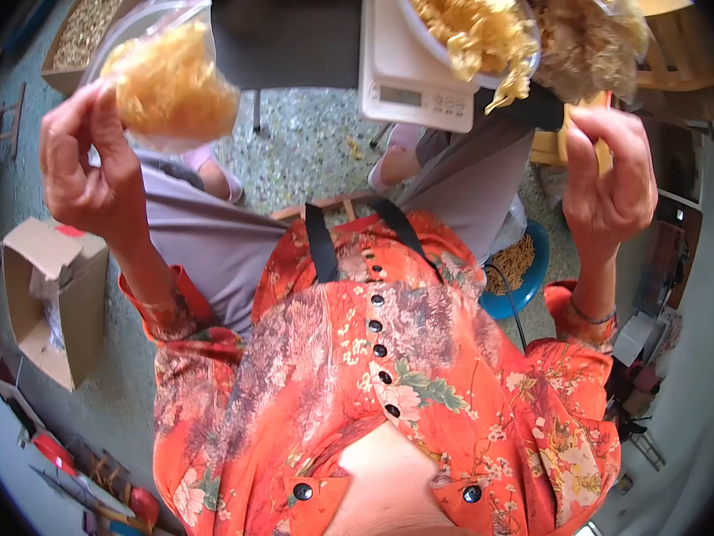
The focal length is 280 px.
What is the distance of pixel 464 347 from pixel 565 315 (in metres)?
0.160

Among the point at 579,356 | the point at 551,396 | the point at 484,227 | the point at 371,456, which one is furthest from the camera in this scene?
the point at 484,227

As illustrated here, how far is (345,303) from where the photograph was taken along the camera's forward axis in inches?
10.47

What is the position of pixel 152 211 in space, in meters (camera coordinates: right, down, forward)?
(-0.248, -0.067, 0.260)

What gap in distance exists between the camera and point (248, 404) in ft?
0.660

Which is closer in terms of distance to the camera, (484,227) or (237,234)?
(237,234)

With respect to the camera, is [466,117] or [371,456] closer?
[371,456]

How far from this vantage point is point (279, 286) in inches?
13.73

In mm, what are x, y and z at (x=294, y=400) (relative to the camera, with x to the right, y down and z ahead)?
(-53, 111, 208)

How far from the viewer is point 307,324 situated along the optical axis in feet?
0.874

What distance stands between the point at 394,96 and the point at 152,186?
0.304 metres

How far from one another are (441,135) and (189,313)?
1.746 ft

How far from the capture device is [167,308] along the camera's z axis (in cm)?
22.2

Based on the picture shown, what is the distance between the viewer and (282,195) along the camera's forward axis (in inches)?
29.30

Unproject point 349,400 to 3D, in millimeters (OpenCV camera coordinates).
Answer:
(-6, 100, 190)

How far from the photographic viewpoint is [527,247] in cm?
102.4

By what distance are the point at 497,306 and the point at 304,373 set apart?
1279 millimetres

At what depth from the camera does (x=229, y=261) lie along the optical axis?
318mm

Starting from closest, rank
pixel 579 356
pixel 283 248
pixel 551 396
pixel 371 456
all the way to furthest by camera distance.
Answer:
pixel 371 456
pixel 551 396
pixel 579 356
pixel 283 248

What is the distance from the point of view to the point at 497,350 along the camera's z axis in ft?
0.792

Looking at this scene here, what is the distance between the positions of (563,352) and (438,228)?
259 mm

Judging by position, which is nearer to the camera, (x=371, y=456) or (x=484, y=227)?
(x=371, y=456)

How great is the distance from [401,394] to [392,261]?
188mm
